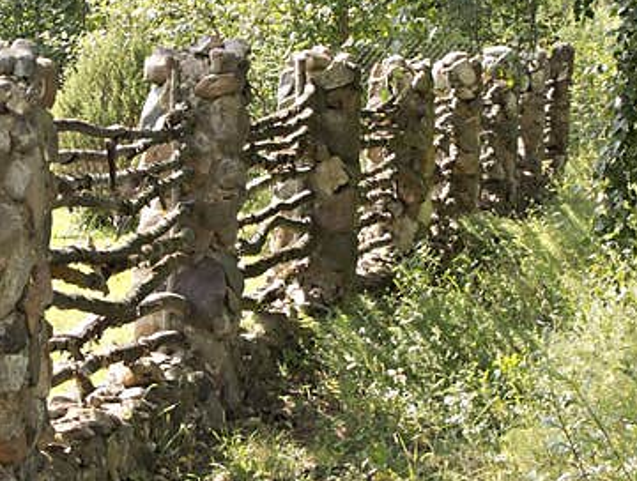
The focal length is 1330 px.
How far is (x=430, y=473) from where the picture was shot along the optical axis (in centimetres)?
545

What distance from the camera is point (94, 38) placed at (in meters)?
13.5

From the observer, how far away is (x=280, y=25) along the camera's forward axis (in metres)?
12.2

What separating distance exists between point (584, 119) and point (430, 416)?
12.1 metres

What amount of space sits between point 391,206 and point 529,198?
15.8ft

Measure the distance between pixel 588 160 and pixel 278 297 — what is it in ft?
29.6

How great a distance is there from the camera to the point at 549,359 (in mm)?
6374

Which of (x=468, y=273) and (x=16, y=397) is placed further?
(x=468, y=273)

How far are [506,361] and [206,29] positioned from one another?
8.48 metres

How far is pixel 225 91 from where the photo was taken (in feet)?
20.9

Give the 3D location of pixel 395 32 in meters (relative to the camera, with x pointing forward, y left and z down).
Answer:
(5.67, -0.32, -0.87)

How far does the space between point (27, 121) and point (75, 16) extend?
52.0ft

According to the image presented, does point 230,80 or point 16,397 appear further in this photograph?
point 230,80

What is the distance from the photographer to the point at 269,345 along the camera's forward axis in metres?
6.96

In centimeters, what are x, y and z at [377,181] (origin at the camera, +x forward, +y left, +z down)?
(919, -40, -40)

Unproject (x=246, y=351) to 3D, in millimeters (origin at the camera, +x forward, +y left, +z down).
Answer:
(6659, 360, 554)

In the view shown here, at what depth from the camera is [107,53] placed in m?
13.0

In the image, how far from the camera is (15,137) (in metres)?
4.44

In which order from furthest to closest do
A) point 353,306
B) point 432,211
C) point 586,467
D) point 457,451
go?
1. point 432,211
2. point 353,306
3. point 457,451
4. point 586,467

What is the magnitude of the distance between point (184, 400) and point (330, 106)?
8.71 ft

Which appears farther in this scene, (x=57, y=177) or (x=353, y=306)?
(x=353, y=306)

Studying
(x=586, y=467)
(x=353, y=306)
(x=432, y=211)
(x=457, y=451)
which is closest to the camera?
(x=586, y=467)

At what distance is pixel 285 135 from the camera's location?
7.67 metres
